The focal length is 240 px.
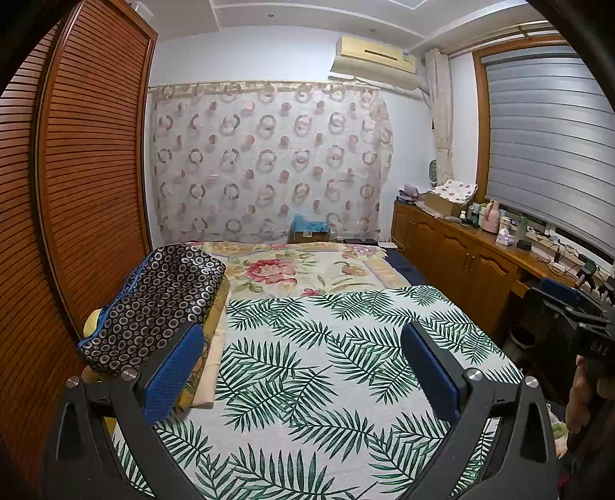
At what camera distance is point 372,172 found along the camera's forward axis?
2.012 m

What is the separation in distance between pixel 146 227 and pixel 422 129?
8.061ft

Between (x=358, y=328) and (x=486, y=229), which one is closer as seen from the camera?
(x=358, y=328)

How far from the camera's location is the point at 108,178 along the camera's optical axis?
71.9 cm

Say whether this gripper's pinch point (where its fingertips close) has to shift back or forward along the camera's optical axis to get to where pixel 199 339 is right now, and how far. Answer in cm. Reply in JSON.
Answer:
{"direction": "back", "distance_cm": 2.6}

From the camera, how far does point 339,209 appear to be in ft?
6.958

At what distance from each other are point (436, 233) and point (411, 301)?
1.376 metres

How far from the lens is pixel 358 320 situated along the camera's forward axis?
443mm

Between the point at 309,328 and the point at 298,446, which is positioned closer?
the point at 298,446

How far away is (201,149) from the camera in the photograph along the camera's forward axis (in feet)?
5.823

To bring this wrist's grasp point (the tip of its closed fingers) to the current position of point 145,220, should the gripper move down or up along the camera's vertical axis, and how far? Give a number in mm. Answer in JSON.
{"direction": "up", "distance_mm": 244}

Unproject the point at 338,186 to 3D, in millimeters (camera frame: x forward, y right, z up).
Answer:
(2047, 336, 639)

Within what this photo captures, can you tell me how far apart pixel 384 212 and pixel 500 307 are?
1.430m

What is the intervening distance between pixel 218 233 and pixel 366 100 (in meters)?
1.832

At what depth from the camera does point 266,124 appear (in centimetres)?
177.7

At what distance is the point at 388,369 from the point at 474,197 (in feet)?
6.174

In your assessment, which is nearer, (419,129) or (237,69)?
(237,69)

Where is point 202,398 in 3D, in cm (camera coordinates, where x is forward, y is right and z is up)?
(25.6, -12.9, -18.3)

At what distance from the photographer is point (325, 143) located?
1.897m

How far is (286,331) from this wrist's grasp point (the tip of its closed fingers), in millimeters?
295

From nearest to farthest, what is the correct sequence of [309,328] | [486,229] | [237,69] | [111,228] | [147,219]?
1. [309,328]
2. [111,228]
3. [147,219]
4. [486,229]
5. [237,69]

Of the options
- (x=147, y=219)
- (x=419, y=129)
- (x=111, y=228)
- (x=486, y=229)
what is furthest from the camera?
(x=419, y=129)

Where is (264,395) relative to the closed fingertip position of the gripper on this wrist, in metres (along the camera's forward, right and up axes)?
(0.151, -0.049, -0.149)

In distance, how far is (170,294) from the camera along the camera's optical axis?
35.0 cm

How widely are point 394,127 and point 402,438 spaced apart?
2.328 metres

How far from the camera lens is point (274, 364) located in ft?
1.098

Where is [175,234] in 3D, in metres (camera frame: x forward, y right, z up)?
(2.023, -1.182, 0.231)
